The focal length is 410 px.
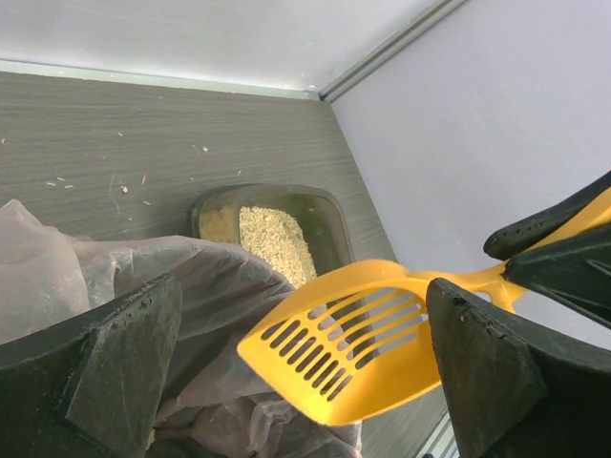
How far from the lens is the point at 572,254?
18.0 centimetres

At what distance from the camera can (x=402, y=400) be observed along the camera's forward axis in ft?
0.787

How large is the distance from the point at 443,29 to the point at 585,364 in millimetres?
853

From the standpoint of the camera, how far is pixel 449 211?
0.839 metres

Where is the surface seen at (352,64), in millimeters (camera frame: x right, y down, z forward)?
(101, -352, 881)

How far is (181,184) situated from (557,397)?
55.7 cm

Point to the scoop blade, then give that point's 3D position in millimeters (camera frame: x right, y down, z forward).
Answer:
(352, 339), at (28, 65, 244)

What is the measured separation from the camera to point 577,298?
19.5cm

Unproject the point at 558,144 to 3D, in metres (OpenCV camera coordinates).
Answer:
(0.437, -0.146, 0.705)

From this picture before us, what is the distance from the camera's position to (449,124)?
0.810 m

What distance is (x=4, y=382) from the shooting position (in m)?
0.063

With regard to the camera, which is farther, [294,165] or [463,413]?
[294,165]

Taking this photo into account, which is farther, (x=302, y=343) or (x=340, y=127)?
(x=340, y=127)

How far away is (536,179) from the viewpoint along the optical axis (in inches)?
28.93

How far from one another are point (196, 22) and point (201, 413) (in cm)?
48.8

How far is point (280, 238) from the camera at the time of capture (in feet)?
2.118

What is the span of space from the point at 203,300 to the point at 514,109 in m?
0.689

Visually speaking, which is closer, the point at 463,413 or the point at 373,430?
the point at 463,413
